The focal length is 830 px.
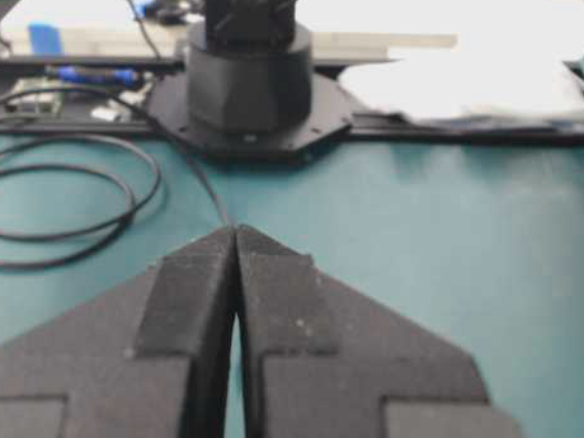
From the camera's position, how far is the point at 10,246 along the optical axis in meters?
0.519

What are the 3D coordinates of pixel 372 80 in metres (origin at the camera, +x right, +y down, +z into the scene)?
(0.069, -0.118, 0.717)

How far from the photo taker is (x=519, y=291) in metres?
0.515

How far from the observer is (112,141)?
0.639 metres

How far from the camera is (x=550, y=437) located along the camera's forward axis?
410mm

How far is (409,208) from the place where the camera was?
59.1 centimetres

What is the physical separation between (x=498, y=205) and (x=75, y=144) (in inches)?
12.82

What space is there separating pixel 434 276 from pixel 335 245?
0.066 m

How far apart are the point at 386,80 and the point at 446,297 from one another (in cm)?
26.8

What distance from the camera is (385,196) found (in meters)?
0.602

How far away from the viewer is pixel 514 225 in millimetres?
583

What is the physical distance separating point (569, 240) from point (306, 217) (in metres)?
0.179

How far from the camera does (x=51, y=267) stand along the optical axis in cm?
50.5

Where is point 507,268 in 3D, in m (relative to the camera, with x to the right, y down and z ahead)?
(0.137, 0.032, 0.537)

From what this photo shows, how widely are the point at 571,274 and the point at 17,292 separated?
13.62 inches

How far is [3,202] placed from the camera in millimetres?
562

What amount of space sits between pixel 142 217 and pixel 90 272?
0.233ft

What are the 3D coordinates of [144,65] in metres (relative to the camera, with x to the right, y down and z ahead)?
(-0.137, -0.142, 0.763)
